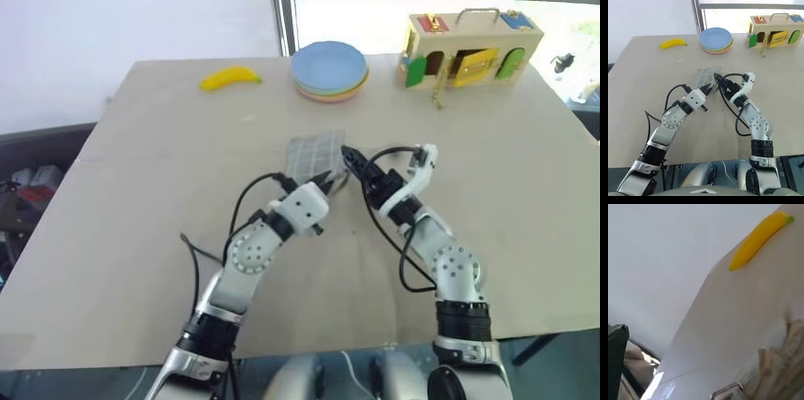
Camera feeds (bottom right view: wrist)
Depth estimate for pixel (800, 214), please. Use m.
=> 0.497
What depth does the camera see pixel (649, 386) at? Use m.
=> 0.674
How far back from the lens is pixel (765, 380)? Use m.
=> 0.099
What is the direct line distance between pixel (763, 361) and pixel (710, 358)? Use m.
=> 0.370
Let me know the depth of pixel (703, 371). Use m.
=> 0.456
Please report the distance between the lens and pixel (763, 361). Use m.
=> 0.100
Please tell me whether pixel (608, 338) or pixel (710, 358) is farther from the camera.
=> pixel (710, 358)
